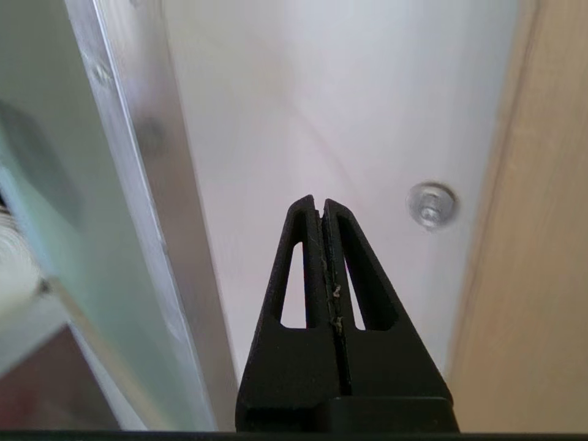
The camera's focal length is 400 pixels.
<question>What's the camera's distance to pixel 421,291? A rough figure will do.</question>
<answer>Roughly 0.49 m.</answer>
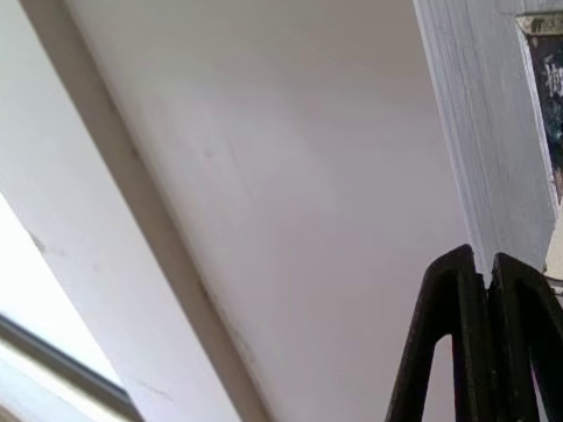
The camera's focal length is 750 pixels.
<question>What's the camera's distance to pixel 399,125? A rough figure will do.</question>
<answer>Roughly 0.53 m.</answer>
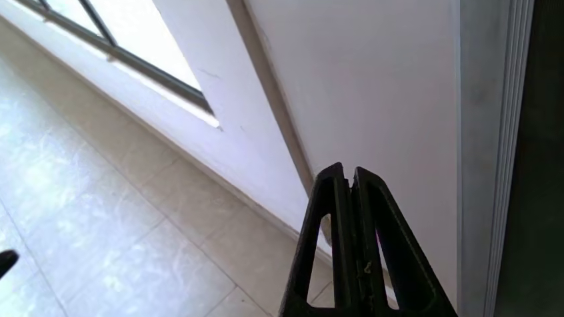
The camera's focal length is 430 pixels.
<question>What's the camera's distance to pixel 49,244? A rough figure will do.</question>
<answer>Roughly 2.23 m.</answer>
